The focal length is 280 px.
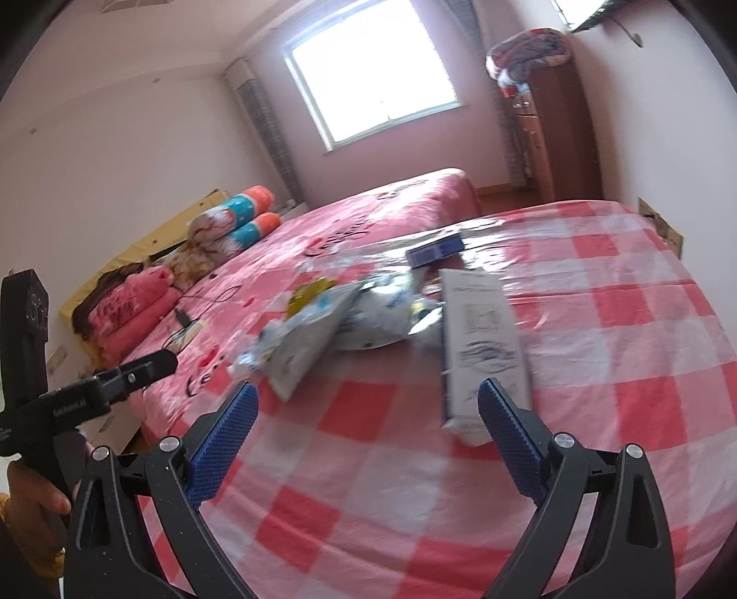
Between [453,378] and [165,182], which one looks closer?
[453,378]

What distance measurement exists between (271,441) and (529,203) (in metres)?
2.24

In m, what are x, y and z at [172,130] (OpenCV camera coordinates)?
(-1.916, -1.682, 1.839)

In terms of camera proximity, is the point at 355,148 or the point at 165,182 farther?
the point at 355,148

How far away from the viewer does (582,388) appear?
0.15m

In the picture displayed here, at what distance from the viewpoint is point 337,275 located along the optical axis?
0.45 metres

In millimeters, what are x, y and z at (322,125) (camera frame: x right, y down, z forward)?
(-511, -1874, 2511)

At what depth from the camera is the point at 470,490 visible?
133mm

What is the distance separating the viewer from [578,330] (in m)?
0.18

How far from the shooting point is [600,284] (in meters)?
0.21

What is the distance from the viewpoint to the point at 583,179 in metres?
1.06

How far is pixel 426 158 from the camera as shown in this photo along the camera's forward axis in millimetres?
2326

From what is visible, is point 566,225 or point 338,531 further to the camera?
point 566,225

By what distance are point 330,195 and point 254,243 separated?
1.26 metres

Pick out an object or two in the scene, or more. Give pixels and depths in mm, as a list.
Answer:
- long carton (482, 341): 175 mm
- pouch (304, 343): 256 mm

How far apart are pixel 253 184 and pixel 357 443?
3129 millimetres

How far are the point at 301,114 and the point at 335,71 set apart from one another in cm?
60.2

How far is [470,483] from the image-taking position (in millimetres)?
137
